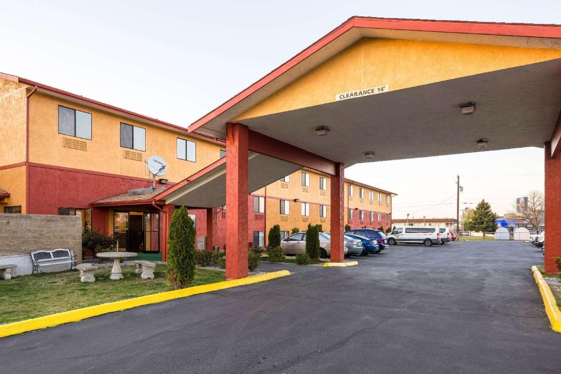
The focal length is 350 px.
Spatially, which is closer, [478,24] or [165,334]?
[165,334]

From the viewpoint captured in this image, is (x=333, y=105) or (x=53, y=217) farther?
(x=53, y=217)

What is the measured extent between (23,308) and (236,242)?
5.08 meters

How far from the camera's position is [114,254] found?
1103cm

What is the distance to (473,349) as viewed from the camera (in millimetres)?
4949

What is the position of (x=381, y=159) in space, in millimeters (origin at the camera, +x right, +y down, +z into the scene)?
(4446, -1229, 15594)

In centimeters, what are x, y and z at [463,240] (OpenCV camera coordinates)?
(2572, 756, 4991)

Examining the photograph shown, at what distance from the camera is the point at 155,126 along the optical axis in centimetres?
2050

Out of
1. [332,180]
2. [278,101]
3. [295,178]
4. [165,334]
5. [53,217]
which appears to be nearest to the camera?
[165,334]

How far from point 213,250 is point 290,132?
1003cm

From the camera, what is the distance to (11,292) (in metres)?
8.80

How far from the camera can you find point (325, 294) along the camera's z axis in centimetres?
884

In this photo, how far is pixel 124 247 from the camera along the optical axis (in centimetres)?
1859

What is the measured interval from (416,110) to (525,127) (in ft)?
13.3

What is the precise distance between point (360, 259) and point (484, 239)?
4866cm

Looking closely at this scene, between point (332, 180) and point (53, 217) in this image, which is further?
point (332, 180)

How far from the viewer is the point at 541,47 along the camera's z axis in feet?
21.4

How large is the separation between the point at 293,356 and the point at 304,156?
10.1 meters

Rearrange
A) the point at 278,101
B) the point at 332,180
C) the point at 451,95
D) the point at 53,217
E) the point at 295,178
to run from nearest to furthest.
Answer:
the point at 451,95 < the point at 278,101 < the point at 53,217 < the point at 332,180 < the point at 295,178

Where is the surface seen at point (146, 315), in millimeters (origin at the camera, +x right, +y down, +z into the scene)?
(-2537, 2418, 6688)

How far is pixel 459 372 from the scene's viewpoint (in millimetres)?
4133

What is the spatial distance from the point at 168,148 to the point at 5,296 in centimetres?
1394

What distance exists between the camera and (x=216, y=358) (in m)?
4.53
